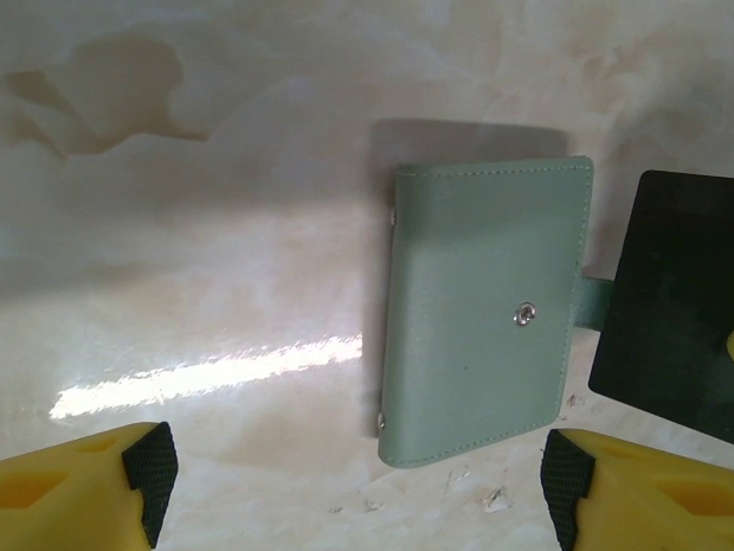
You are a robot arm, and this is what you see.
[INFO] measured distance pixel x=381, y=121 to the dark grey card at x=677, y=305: 11.6 centimeters.
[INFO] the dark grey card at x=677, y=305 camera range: 15.8 centimeters.
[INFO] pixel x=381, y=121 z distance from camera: 14.1 centimeters.
